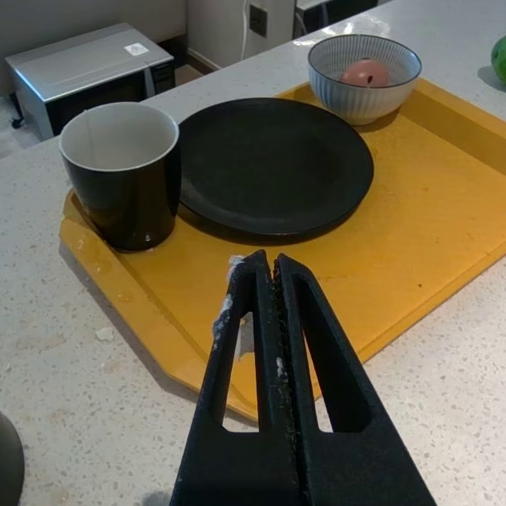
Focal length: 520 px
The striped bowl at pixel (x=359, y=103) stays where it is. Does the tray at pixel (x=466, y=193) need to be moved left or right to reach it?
left
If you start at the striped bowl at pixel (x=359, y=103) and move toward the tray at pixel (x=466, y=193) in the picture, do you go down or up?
down
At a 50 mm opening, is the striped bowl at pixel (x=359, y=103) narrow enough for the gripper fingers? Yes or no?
no
